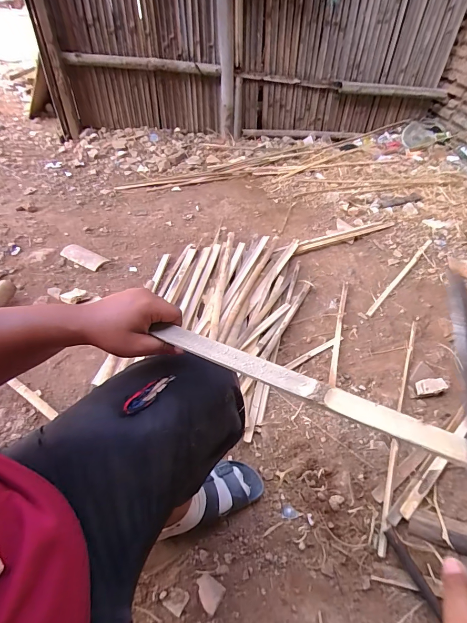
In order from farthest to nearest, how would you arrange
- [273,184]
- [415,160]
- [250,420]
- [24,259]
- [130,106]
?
[130,106], [415,160], [273,184], [24,259], [250,420]

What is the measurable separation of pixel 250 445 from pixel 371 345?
0.529 meters

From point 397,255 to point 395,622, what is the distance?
1.230 m

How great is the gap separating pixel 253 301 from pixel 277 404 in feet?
1.190

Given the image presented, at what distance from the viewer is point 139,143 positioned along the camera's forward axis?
85.50 inches

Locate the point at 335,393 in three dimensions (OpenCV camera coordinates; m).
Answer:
(0.100, 0.080, 0.335)

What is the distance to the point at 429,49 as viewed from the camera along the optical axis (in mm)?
2115

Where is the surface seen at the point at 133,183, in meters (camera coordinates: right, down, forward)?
(-0.541, -0.688, 1.849)

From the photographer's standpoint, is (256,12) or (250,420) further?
(256,12)

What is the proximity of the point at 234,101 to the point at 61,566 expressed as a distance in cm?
240.3

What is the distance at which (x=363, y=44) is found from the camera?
6.836 feet

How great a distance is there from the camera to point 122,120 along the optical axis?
7.839ft

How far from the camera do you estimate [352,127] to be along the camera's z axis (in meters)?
2.343

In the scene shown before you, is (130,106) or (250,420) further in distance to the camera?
(130,106)

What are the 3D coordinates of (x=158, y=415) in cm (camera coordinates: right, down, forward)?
(-9.4, 13.0, 42.7)

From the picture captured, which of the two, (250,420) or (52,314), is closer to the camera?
(52,314)

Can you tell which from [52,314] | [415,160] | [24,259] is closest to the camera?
[52,314]

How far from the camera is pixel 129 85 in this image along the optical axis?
2197mm

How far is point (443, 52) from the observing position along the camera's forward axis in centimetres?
213.6

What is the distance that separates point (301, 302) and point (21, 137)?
226.9 cm

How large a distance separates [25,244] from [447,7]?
2.613 meters

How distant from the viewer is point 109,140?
2186 millimetres

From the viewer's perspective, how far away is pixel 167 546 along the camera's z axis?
0.700 meters
